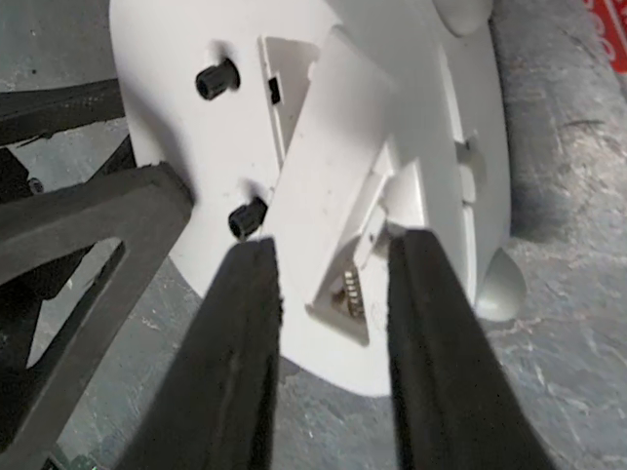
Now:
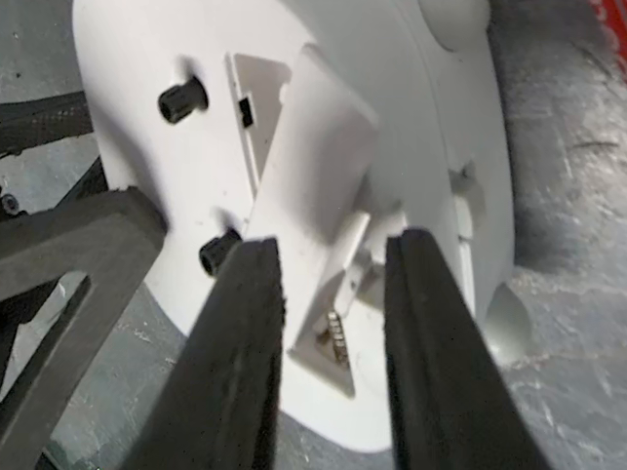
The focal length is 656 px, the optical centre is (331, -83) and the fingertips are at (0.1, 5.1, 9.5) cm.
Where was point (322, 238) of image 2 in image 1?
[342, 201]
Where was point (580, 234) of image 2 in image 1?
[570, 205]
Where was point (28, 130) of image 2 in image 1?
[60, 114]
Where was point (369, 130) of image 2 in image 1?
[388, 101]
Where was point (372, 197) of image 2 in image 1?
[388, 162]
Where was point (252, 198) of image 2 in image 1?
[277, 169]
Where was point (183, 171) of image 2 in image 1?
[212, 146]
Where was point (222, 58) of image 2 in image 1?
[254, 40]
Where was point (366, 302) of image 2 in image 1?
[381, 259]
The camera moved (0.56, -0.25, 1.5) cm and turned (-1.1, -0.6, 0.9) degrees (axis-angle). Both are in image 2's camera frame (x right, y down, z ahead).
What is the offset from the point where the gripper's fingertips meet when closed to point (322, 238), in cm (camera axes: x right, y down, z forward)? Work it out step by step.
Same point in image 1: (342, 201)
Lens distortion: small
With the camera's turn undone = (342, 201) rotated by (1.1, 0.6, -0.9) degrees = (353, 186)
Parallax in y = 186 - 238 = -52 px
Pixels from centre = 186 - (-83) = 269 px
Depth = (focal length * move down - pixels from centre * move ahead) / parallax = (656 * (-0.25) - 269 * 1.5) / (-52) = (-164 - 403.5) / (-52) = -567.5 / (-52) = 10.9 cm
Right of the camera: about -0.1 cm
Down from the camera: about 5.0 cm
From the fingertips = (right, down, depth) - fingertips = (-0.1, 5.0, 10.9) - (0.1, 5.1, 9.5) = (-0.2, -0.1, 1.4) cm
Would closing now pinch that exact spot? maybe
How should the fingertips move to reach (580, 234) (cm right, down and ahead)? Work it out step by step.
Same point in image 1: (570, 205)
Lens distortion: small
With the camera's turn undone = (570, 205) rotated by (1.1, 0.6, -0.9) degrees = (580, 187)
Parallax in y = 187 - 234 = -47 px
Pixels from centre = 187 - (-83) = 270 px
Depth = (focal length * move down - pixels from centre * move ahead) / parallax = (656 * (-0.25) - 270 * 1.5) / (-47) = (-164 - 405) / (-47) = -569 / (-47) = 12.1 cm
Right of the camera: about 4.6 cm
Down from the camera: about 5.5 cm
From the fingertips = (right, down, depth) - fingertips = (4.6, 5.5, 12.1) - (0.1, 5.1, 9.5) = (4.5, 0.4, 2.6) cm
Would closing now pinch that exact spot? no
